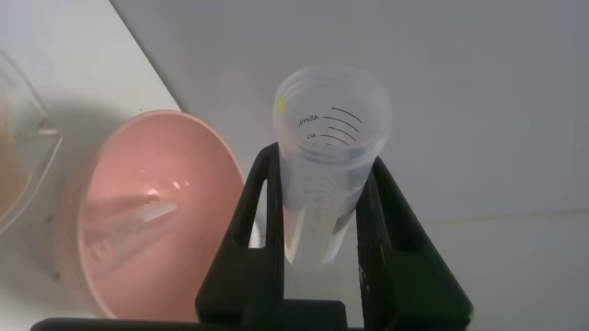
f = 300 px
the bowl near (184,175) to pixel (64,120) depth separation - 45 mm
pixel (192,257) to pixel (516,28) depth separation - 52 mm
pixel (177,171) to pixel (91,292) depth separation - 109 mm
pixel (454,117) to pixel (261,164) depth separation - 146 mm
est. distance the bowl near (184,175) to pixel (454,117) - 237 mm
